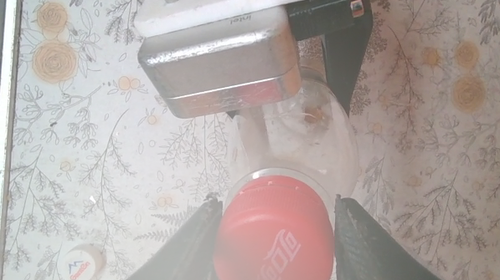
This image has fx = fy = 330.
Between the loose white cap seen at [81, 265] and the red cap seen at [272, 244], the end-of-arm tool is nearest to the red cap.
